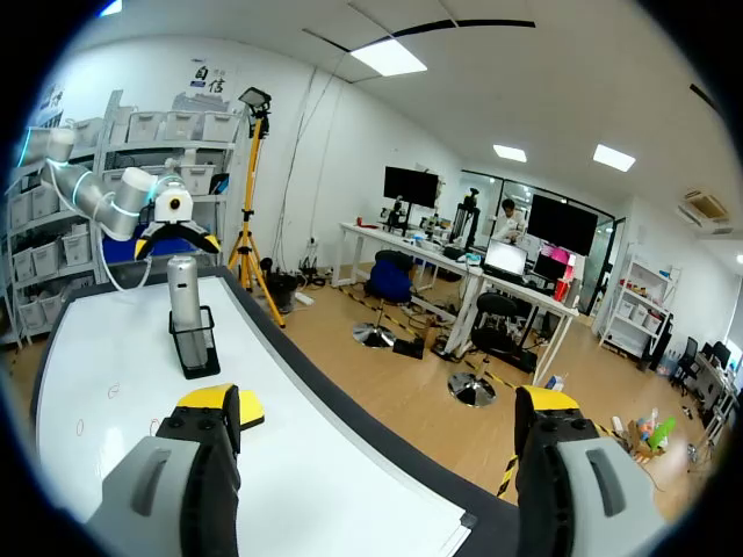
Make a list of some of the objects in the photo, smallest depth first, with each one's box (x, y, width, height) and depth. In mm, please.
white storage bin: [202, 111, 37, 32]; 1268 mm
white storage bin: [180, 165, 34, 30]; 1313 mm
black monitor: [527, 195, 71, 60]; 1477 mm
black office chair: [448, 292, 70, 115]; 1540 mm
yellow tripod: [228, 111, 58, 217]; 1682 mm
black office chair: [353, 249, 60, 99]; 1749 mm
black monitor: [383, 166, 56, 42]; 2356 mm

